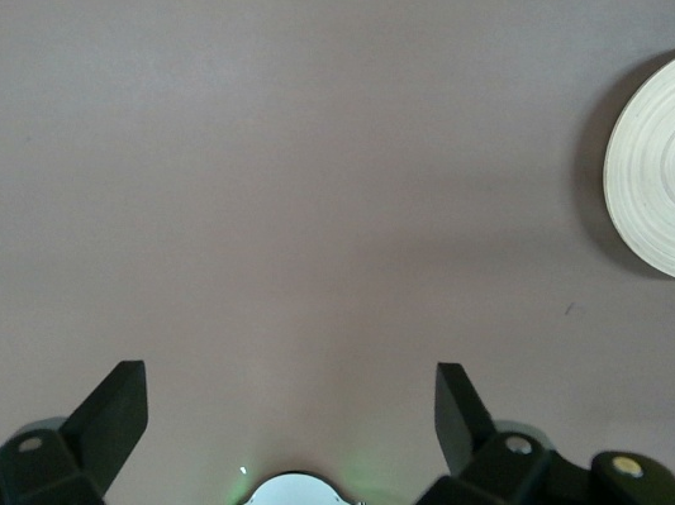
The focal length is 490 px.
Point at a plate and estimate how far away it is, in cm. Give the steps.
Pixel: (665, 147)
Edge pixels: (663, 67), (663, 271)
Size in pixels = 271 - 67 = 204 px
Real size ≈ 25.3 cm
Distance from the camera = focal length * real size / size in pixels = 490 * 25.3 / 204 = 60.8 cm
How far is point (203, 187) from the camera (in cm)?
64.1
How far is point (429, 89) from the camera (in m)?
0.614
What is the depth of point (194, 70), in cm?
61.4
